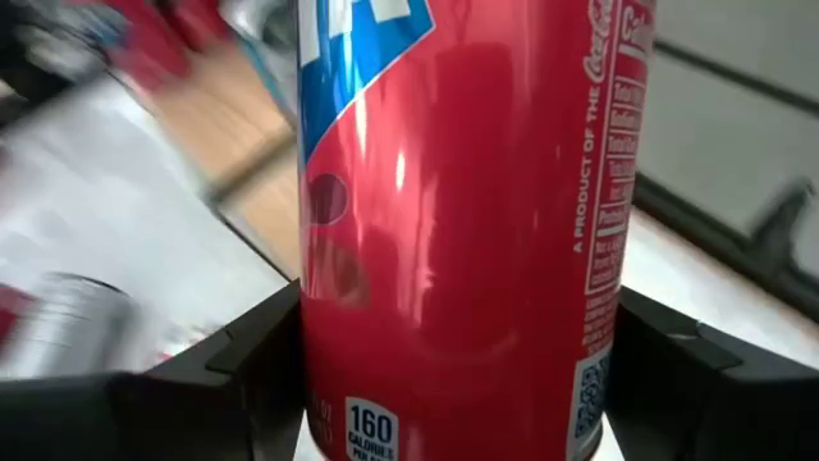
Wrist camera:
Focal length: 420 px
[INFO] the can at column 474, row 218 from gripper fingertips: 5 cm
